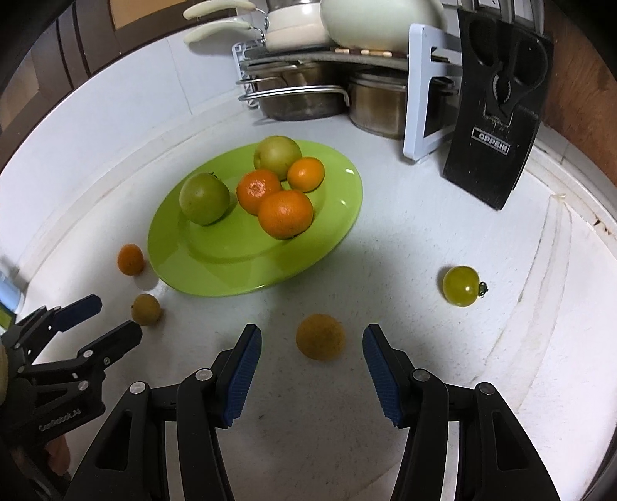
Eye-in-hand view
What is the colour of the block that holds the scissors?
The block is black.

From the camera, how far is the spot at x=215, y=262? Reply in plain English.
It's roughly 0.184m from the lens.

Distance of the spot at x=229, y=172 from the lens? Reply in plain English.
Its depth is about 0.265m.

depth of the spot at x=499, y=260
Reply in plain English.
Estimated at 0.162m.

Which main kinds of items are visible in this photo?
Fruit, a plate, pots, a rack, scissors, a holder and gripper jaws.

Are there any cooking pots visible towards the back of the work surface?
Yes, there are metal pots towards the back of the work surface.

